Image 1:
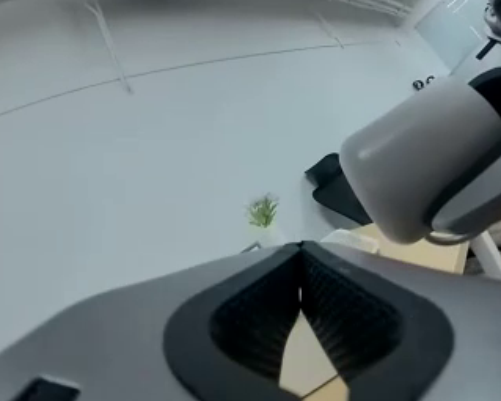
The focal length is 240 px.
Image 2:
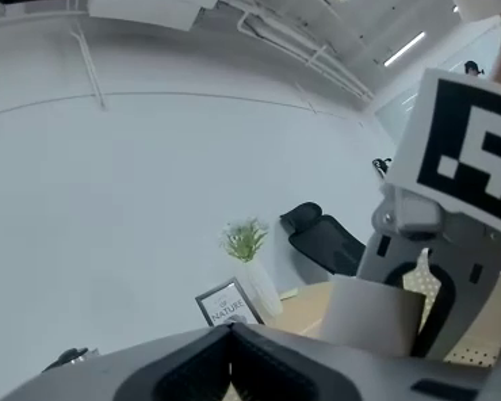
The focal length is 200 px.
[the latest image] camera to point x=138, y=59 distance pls I'd say 128 centimeters.
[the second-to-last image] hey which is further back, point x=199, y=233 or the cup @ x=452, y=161 Point x=199, y=233, I'd say.
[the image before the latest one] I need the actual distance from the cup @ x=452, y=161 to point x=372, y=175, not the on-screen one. approx 5 centimeters
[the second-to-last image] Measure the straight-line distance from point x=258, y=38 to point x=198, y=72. That's roughly 83 centimeters.
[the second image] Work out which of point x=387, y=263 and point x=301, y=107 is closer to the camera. That's point x=387, y=263.
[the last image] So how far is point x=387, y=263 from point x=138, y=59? Straight line: 186 centimeters.
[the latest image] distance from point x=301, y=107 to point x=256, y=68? Looks like 73 centimeters.
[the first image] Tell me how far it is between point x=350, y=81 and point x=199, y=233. About 227 centimeters, straight-line.
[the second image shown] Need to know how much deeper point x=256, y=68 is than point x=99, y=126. Roughly 147 centimeters farther from the camera.
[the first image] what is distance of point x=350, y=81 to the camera It's 227 centimeters away.
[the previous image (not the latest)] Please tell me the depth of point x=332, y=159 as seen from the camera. I'd estimate 163 centimeters.
